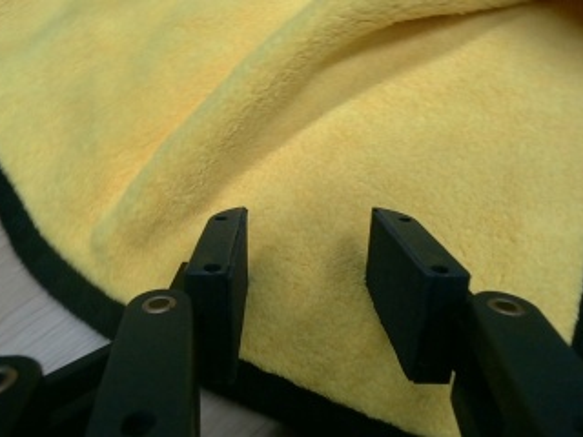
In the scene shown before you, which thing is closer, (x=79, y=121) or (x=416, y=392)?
(x=416, y=392)

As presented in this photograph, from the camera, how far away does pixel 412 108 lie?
14.9 centimetres

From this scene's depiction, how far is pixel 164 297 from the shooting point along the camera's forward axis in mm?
69

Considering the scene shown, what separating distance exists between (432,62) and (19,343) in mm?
174

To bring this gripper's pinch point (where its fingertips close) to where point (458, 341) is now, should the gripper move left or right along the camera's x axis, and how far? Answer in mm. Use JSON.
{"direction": "right", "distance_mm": 26}

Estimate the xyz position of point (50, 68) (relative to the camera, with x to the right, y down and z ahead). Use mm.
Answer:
(-98, -61, 154)

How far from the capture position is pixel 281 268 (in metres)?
0.102

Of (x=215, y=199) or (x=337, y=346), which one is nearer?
(x=337, y=346)

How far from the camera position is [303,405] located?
4.13 inches

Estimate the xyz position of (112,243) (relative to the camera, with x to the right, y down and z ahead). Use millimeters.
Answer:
(-55, 8, 119)

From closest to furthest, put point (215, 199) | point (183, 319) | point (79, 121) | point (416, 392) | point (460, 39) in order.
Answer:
1. point (183, 319)
2. point (416, 392)
3. point (215, 199)
4. point (79, 121)
5. point (460, 39)

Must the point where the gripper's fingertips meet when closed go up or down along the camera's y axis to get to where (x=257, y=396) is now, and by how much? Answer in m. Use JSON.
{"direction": "down", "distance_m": 0.040}

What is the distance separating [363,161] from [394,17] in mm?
64

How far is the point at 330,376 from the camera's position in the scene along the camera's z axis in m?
0.095

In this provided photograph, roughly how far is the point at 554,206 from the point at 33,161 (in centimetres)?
17.8

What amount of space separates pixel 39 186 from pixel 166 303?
3.57 inches

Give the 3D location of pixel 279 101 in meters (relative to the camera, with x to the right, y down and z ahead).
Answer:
(-0.004, -0.042, 0.142)

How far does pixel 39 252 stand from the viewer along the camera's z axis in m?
0.119

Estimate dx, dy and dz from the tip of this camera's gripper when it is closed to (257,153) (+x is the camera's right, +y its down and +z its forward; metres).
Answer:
(-0.016, -0.030, 0.024)

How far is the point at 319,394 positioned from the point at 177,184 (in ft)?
0.222

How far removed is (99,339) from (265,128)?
0.085 metres

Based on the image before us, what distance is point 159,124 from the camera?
0.140 meters

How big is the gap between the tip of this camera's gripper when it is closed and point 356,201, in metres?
0.020

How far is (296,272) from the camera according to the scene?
0.102 metres

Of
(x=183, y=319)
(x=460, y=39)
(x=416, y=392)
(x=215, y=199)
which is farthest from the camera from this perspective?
(x=460, y=39)

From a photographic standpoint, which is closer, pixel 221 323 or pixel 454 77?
pixel 221 323

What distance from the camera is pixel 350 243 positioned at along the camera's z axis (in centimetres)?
10.9
